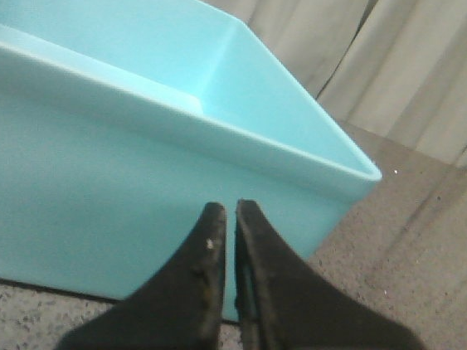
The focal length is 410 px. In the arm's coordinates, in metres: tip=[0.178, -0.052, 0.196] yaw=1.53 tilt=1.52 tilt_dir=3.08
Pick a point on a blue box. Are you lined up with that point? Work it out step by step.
Blue box: pixel (213, 109)
Spot straight below the gripper: below the image
Gap right in the image ~ 0.013 m
Gap up in the image ~ 0.294 m
Image right, in the arm's axes = (cos(yaw), sin(yaw)) = (cos(1.53), sin(1.53)) = (0.041, 0.999)
Image up, in the arm's axes = (-sin(yaw), cos(yaw)) = (-0.999, 0.041)
Move = gap right * image right + gap up * image up = 0.013 * (0.041, 0.999) + 0.294 * (-0.999, 0.041) = (-0.293, 0.025) m
Target = tip + move = (0.178, -0.052) + (-0.293, 0.025) = (-0.115, -0.027) m
Length of the move = sqrt((-0.293)**2 + 0.025**2) = 0.294 m
Lined up (within 0.02 m)? 0.294 >= 0.02, so no
